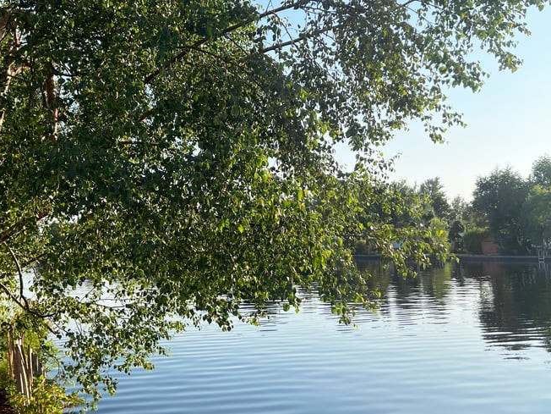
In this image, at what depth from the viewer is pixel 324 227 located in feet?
25.0

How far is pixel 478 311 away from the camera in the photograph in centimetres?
3490

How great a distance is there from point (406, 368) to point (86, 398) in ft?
31.6

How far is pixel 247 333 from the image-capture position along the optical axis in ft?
92.1

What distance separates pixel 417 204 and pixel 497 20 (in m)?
2.44

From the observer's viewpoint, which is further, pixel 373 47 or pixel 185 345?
pixel 185 345

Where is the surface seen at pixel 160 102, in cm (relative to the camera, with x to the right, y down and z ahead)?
(-124, -112, 703)

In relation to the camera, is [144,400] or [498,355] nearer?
[144,400]

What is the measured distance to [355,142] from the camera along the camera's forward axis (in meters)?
8.30

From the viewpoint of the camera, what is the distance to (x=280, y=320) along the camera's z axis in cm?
3239

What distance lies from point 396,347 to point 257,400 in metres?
8.91

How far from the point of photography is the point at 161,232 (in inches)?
268

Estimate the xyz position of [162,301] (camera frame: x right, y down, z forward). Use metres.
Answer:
(-1.32, 1.11, 7.62)

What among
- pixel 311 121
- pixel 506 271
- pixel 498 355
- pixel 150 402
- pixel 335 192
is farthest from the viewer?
pixel 506 271

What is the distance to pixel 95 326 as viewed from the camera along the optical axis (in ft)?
32.5

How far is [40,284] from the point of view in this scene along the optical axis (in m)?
9.93

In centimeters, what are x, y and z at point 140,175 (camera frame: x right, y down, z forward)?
(-138, -32, 667)

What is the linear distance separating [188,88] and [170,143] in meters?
0.65

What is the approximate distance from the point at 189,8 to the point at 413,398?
42.6 feet

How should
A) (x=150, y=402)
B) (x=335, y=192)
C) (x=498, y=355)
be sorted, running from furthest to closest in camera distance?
(x=498, y=355)
(x=150, y=402)
(x=335, y=192)

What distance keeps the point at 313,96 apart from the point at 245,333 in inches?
843

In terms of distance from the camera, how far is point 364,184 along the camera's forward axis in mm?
8469

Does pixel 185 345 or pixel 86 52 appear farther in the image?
pixel 185 345
